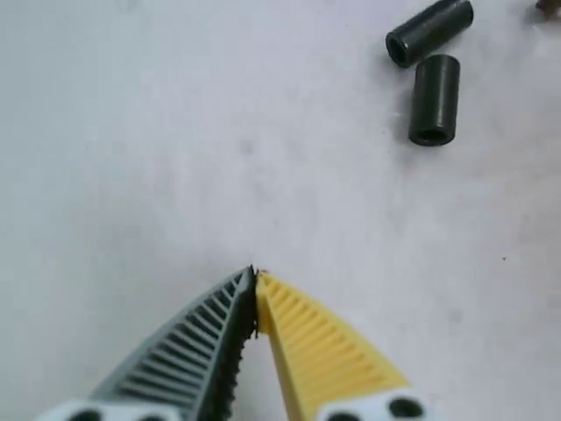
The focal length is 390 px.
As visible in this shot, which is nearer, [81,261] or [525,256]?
[525,256]

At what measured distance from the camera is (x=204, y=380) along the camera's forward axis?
0.086 metres

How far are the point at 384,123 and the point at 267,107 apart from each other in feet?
0.208

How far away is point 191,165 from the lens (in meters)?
0.214

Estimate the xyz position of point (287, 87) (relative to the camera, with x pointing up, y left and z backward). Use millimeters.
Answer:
(67, -3, -212)

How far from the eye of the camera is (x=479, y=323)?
14.3cm

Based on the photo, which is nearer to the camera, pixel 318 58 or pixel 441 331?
pixel 441 331

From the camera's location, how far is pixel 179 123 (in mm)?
227

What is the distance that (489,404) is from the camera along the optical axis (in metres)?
0.134

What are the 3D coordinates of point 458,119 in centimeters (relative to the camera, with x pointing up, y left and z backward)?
(4.0, -7.6, -17.2)

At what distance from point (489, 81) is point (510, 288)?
9.2 centimetres

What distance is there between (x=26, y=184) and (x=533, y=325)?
0.276m

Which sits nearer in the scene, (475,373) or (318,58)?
(475,373)

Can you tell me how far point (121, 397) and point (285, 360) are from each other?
0.036 m

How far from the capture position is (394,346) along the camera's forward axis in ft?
0.490

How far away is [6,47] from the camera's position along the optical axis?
311mm

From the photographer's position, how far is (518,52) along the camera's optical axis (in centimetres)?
17.8

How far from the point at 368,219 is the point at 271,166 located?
0.058 m

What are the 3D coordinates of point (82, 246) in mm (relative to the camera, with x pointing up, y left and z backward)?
(-19, 109, -217)

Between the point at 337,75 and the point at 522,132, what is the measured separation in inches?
3.52

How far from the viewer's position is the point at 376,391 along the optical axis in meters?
0.083
